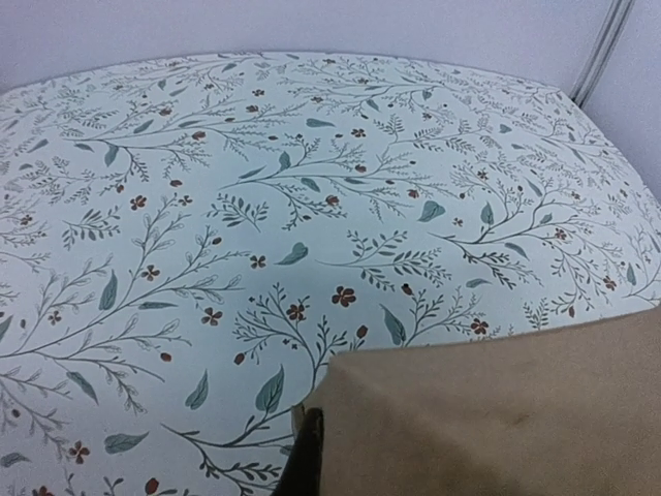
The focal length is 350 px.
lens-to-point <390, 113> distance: 404 millimetres
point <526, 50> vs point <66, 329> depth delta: 316 millimetres
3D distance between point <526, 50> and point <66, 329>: 772 millimetres
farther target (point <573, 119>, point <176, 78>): Point <573, 119>
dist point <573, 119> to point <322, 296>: 571 millimetres
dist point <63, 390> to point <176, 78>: 414 millimetres
